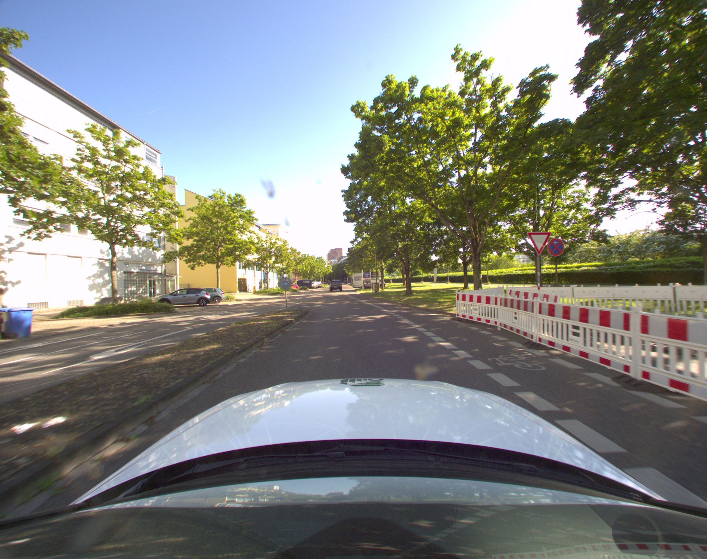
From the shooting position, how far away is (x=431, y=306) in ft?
48.0

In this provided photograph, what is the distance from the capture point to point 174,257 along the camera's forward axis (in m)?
24.3

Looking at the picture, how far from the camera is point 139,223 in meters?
14.8

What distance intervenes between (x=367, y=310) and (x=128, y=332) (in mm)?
9796

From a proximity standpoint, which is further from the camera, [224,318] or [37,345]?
[224,318]

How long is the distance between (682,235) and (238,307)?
32.0 m

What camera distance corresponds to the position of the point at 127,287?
24467 mm

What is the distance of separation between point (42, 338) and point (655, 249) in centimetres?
5965

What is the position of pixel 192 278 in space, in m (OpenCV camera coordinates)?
(-28.66, 0.13, 45.82)

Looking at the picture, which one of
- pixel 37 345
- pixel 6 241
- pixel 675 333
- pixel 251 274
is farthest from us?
pixel 251 274

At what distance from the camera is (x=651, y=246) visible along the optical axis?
3611 centimetres

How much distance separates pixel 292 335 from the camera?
762 centimetres

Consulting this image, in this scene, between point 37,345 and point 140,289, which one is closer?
point 37,345

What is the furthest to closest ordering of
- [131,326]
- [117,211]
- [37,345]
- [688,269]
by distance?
[688,269] > [117,211] > [131,326] > [37,345]

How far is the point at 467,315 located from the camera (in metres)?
9.43

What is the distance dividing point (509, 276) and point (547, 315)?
3731cm

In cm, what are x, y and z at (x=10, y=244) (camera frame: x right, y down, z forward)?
(-2116, -199, 1607)

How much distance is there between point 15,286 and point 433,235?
3363cm

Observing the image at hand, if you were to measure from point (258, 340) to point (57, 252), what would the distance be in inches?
887

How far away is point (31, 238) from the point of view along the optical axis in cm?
1467

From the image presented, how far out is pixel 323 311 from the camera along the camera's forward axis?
13.6 m

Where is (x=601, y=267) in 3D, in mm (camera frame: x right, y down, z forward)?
(30035, -1260, 32689)

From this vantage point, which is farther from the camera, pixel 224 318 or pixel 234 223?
pixel 234 223
